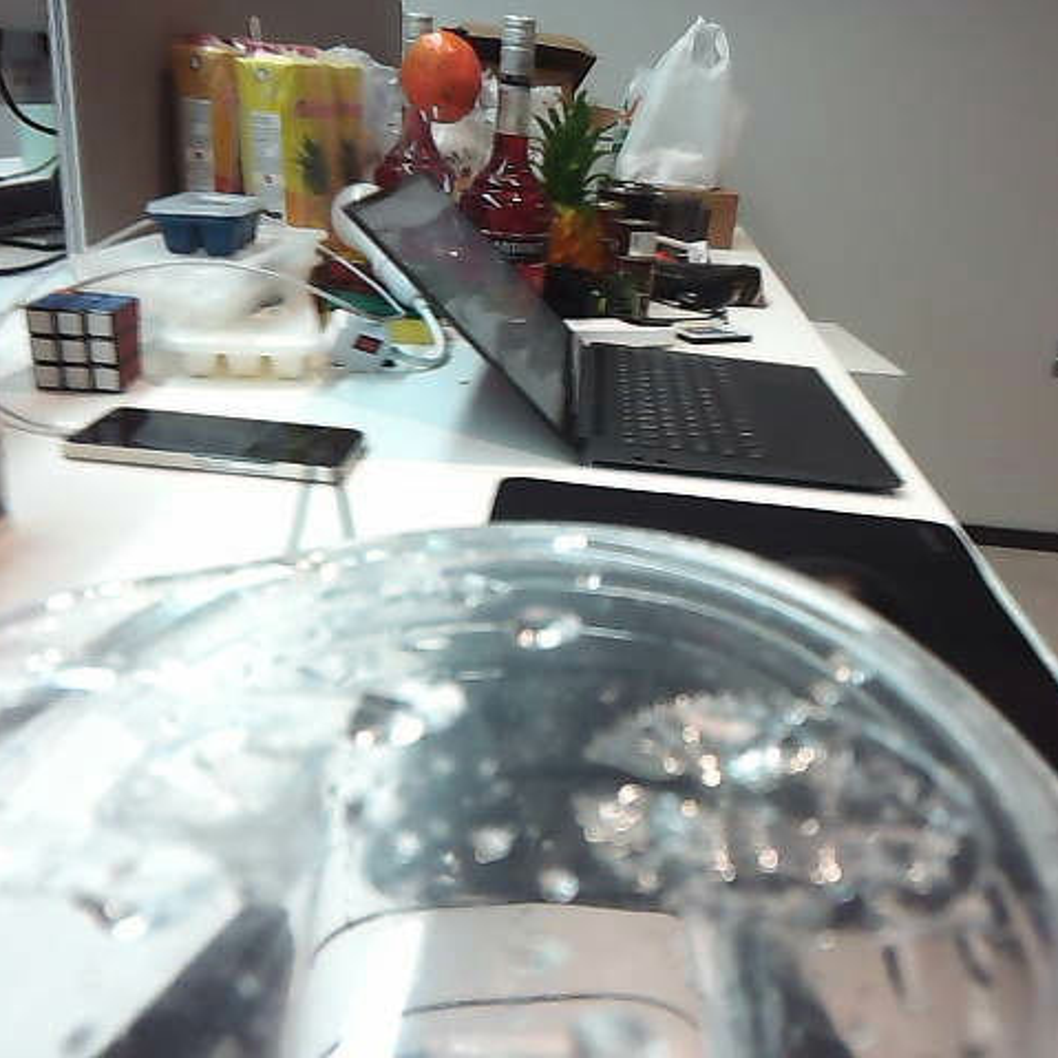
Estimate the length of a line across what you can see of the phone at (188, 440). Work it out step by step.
Actual size ≈ 16.2 cm
Edge pixels: (79, 430), (354, 457)
Size in pixels = √((354 - 79)² + (457 - 430)²) = 276 px
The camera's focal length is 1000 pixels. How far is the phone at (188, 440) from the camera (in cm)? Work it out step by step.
Distance = focal length · actual size / size in pixels = 1000 · 16.2 / 276 = 58.7 cm
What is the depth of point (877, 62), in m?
1.912
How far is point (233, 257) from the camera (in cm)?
78.8
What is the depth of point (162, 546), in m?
0.498
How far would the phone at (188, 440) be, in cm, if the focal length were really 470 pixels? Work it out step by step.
Distance = focal length · actual size / size in pixels = 470 · 16.2 / 276 = 27.6 cm
